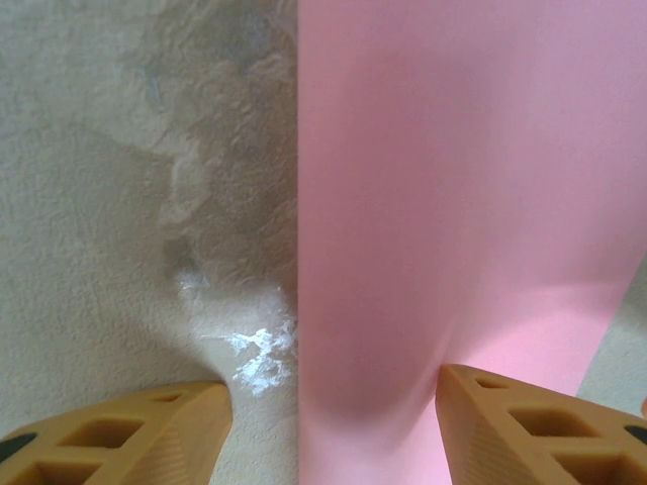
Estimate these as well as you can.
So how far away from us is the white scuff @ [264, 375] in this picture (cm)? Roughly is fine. 9cm
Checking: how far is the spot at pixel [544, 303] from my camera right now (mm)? 95mm
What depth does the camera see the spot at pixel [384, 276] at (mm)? 80mm
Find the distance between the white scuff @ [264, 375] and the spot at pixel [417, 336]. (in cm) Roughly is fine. 4cm
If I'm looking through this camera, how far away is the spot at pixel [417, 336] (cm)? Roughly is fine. 9cm
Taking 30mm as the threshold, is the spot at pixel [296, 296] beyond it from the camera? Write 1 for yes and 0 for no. 1
